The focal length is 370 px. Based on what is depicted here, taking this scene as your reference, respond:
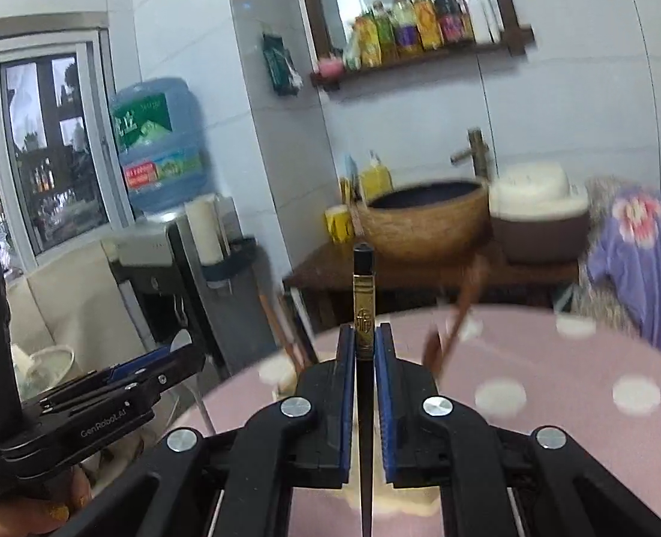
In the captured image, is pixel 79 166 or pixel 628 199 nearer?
pixel 628 199

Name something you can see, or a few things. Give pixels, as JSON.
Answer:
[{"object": "pink dotted table", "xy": [574, 429]}, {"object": "black chopstick", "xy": [363, 311]}]

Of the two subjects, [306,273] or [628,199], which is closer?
[628,199]

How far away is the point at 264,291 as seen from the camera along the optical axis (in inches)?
48.49

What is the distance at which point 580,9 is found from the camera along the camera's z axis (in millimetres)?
730

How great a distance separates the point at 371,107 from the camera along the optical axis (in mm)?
1202

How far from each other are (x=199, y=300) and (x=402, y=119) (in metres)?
0.877

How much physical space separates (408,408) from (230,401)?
558mm

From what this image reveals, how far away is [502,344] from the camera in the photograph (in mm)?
526

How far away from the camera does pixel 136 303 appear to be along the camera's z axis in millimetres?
1146

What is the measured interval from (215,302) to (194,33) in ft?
2.774

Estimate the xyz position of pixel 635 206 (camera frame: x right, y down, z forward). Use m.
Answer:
(0.656, -0.122, 0.589)

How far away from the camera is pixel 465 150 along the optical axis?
1025mm

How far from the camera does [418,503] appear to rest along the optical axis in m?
0.311

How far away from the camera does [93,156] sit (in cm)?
102.4

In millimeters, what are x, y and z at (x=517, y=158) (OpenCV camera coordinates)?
(603, -352, 1049)

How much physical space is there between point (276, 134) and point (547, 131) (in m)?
0.862
